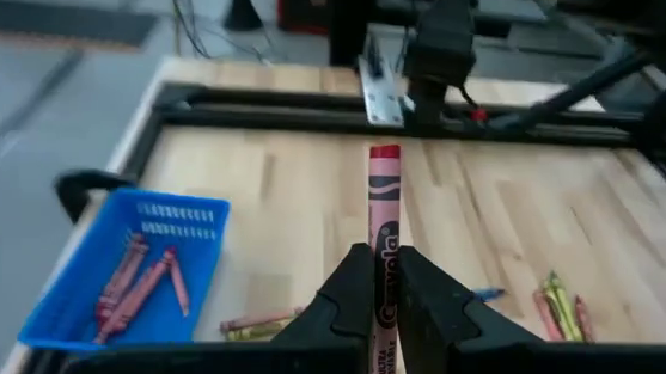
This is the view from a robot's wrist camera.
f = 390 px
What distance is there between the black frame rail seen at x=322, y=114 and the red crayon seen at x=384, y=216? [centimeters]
48.1
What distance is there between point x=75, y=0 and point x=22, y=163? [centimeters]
159.6
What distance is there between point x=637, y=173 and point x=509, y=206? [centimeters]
24.0
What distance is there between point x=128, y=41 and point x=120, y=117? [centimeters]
75.9
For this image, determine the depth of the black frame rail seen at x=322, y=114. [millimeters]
565
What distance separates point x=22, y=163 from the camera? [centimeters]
161.5
